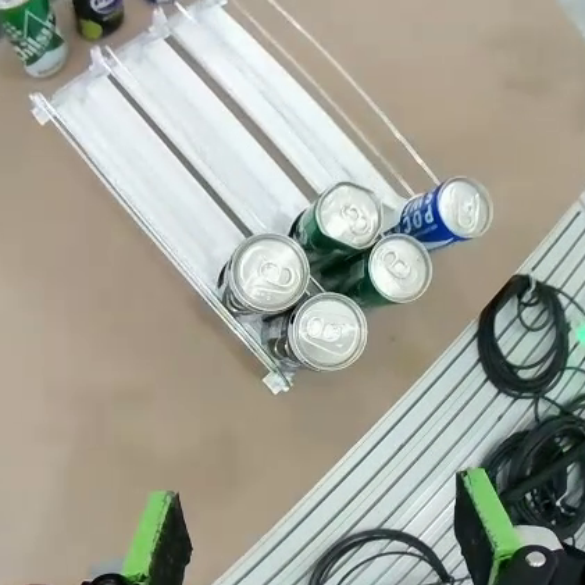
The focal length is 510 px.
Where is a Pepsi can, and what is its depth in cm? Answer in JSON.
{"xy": [449, 214], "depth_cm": 38.1}
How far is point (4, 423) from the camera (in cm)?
40.3
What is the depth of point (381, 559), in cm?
65.9
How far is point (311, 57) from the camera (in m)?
0.496
